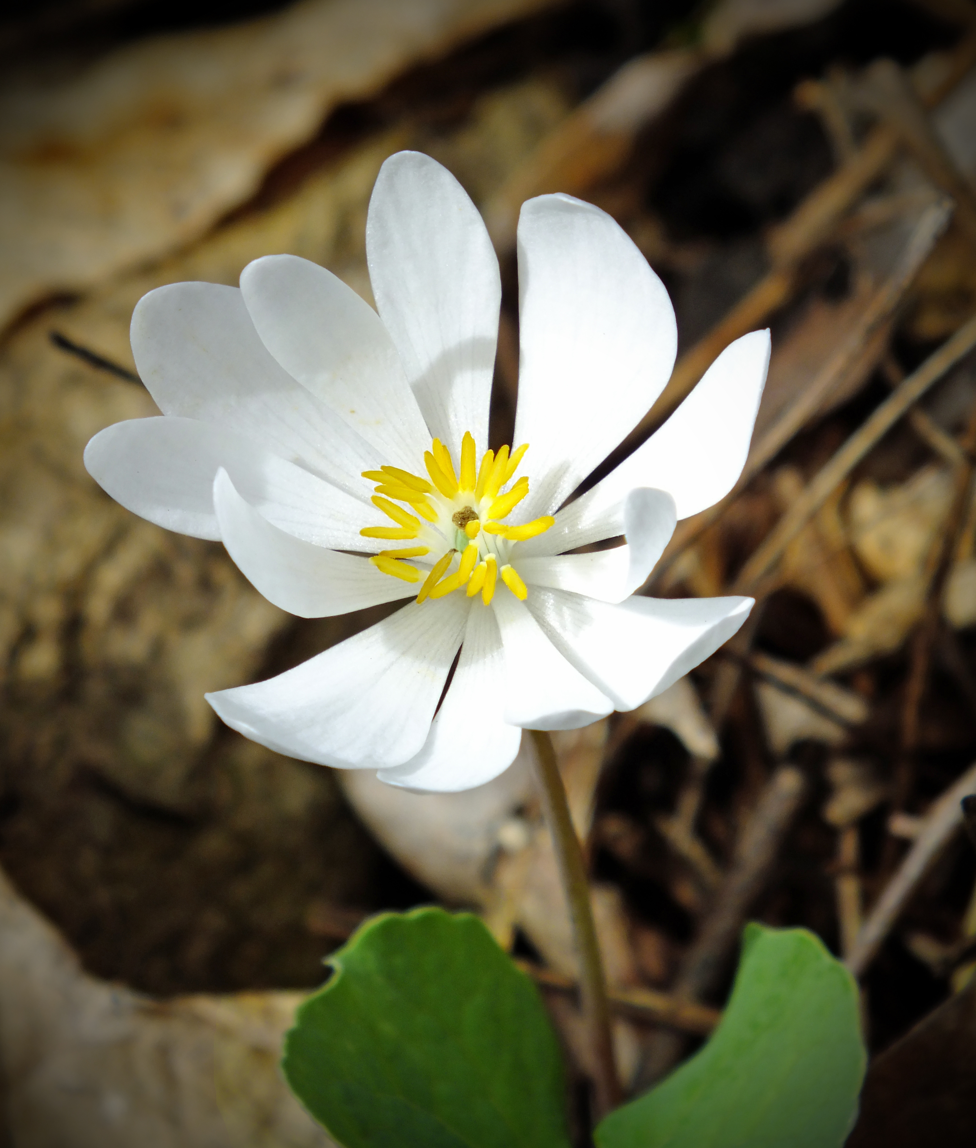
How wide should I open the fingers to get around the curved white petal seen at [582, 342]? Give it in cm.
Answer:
1 centimetre
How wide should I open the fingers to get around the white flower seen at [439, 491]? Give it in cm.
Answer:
5 centimetres
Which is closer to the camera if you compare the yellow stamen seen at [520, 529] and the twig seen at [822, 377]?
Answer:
the yellow stamen
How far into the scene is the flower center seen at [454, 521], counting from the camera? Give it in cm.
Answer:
10 centimetres
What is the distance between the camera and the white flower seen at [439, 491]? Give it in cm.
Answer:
10 centimetres
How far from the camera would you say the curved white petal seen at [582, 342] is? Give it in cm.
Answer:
10 centimetres
